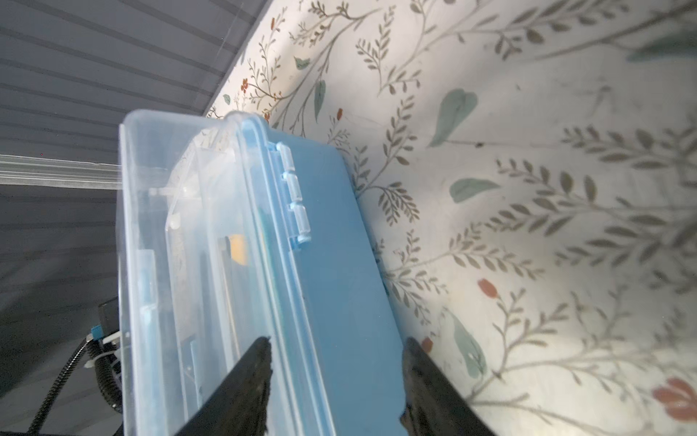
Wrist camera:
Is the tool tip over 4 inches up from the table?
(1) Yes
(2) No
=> (2) No
